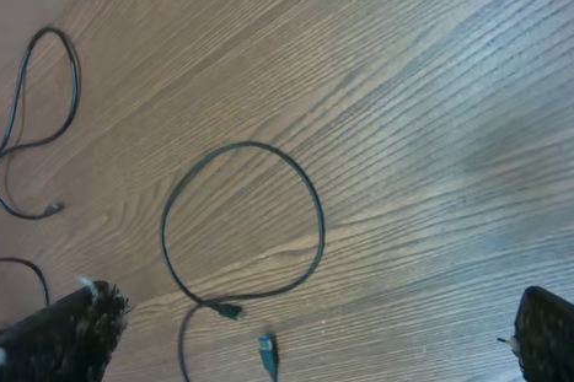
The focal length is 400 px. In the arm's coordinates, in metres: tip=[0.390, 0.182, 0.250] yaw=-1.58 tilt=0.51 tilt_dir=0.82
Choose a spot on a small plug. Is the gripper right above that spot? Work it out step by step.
Small plug: at (269, 353)
Going straight down, the gripper lands at: (443, 174)
Offset right in the picture ≈ -0.165 m
Offset up in the picture ≈ -0.194 m
Picture right, in the arm's axes = (cos(yaw), sin(yaw)) = (cos(-1.58), sin(-1.58)) = (-0.009, -1.000)
Picture up, in the arm's axes = (-sin(yaw), cos(yaw)) = (1.000, -0.009)
Move = offset right × picture right + offset up × picture up = -0.165 × (-0.009, -1.000) + (-0.194) × (1.000, -0.009) = (-0.193, 0.167) m
Goal = tip + move = (0.390, 0.182) + (-0.193, 0.167) = (0.197, 0.349) m
Distance to move = √((-0.193)² + 0.167²) = 0.255 m
Lined up (within 0.02 m)? 0.255 ≥ 0.02, so no
